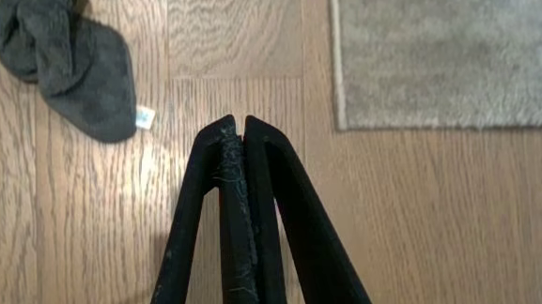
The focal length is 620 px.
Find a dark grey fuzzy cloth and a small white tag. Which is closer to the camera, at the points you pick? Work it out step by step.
Dark grey fuzzy cloth: pixel (59, 50), depth ≈ 51.4 cm
Small white tag: pixel (147, 113), depth ≈ 58.5 cm
Comparison: 51.4 < 58.5
Closer: dark grey fuzzy cloth
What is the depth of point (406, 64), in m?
0.58
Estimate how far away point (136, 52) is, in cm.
58.7
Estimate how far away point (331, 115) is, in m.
0.58
